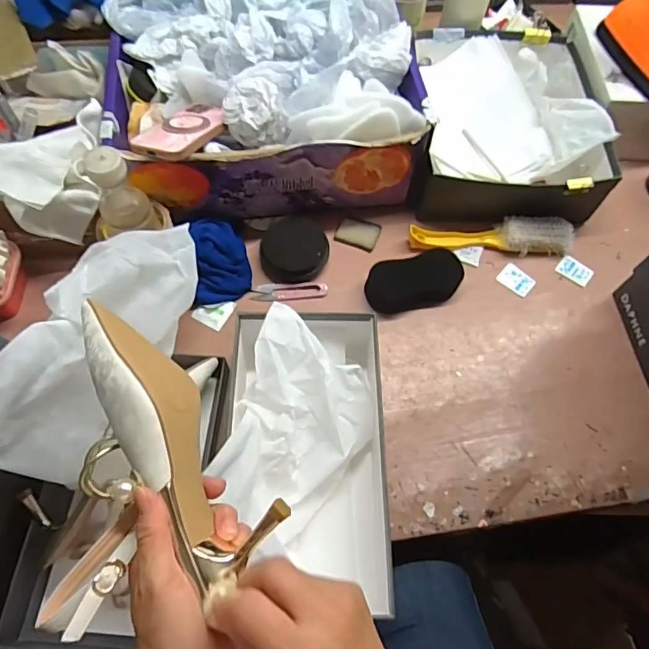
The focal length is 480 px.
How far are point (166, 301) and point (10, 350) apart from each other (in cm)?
16.1

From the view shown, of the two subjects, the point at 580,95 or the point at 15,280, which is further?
the point at 580,95

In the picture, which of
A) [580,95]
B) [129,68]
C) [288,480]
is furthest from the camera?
[580,95]

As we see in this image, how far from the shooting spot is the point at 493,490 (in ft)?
1.773

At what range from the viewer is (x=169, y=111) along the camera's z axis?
649 mm

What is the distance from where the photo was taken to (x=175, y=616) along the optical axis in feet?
0.906

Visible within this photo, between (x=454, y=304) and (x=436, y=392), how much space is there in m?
0.128

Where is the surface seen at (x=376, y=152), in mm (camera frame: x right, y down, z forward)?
(66, -218, 608)

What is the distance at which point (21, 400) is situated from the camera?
43.5 cm

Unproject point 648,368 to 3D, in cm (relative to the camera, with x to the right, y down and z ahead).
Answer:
(40.5, 5.5, 60.0)

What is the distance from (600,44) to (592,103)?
0.113 meters

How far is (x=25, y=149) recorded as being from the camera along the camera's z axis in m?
0.561

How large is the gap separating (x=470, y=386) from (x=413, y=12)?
26.24 inches

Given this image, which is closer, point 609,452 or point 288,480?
point 288,480

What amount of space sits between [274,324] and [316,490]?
0.184 metres

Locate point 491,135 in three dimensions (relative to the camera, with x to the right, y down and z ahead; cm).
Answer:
(26.4, -29.9, 75.9)

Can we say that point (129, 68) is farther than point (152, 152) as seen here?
Yes

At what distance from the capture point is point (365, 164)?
0.624 metres

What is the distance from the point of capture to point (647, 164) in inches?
29.07

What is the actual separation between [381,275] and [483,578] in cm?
89.7

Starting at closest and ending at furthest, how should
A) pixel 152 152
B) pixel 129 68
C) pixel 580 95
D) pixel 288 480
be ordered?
pixel 288 480, pixel 152 152, pixel 129 68, pixel 580 95

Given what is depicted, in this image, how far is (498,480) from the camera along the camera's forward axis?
544 mm

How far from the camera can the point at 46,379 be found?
1.512 ft
